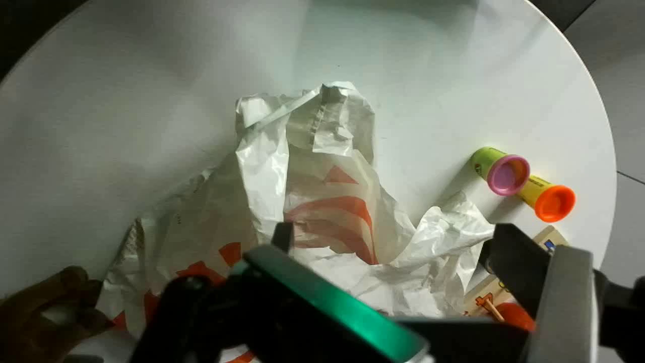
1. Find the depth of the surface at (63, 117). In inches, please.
approx. 15.5 in
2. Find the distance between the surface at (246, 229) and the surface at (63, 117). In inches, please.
approx. 9.4 in
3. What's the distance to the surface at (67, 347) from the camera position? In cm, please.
approx. 46.0 cm
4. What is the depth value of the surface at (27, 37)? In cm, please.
approx. 37.4 cm
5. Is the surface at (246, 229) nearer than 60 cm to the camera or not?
yes
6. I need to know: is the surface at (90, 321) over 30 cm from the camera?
yes
